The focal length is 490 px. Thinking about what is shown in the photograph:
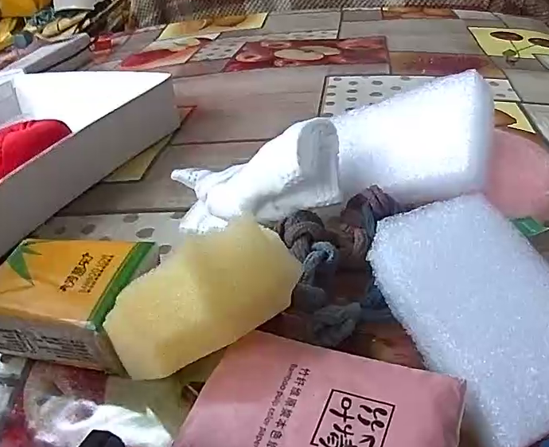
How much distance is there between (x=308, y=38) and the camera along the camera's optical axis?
1.791ft

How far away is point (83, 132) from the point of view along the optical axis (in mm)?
282

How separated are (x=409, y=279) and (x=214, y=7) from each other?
2.578ft

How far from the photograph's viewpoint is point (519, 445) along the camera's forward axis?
11.3cm

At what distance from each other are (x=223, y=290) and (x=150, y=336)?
0.081 ft

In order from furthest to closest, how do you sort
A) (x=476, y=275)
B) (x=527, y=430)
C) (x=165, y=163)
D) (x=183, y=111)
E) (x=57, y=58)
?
1. (x=57, y=58)
2. (x=183, y=111)
3. (x=165, y=163)
4. (x=476, y=275)
5. (x=527, y=430)

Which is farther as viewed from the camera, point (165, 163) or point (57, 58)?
point (57, 58)

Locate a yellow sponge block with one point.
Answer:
(201,301)

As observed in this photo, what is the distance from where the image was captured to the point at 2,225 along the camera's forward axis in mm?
247

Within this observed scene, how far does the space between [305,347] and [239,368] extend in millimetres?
20

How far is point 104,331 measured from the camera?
160mm

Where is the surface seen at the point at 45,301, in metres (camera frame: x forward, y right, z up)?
(0.171, -0.088, -0.027)

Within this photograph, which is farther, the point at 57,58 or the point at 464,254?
the point at 57,58

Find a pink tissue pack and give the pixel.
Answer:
(322, 445)

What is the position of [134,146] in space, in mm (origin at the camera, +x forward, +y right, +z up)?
(326, -96, 54)

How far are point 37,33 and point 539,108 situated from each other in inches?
38.68

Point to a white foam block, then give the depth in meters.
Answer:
(496,310), 0.134 meters

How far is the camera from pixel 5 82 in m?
0.45

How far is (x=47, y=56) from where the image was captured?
0.55m

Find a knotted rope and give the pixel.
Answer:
[329, 262]

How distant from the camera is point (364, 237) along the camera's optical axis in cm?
18.5
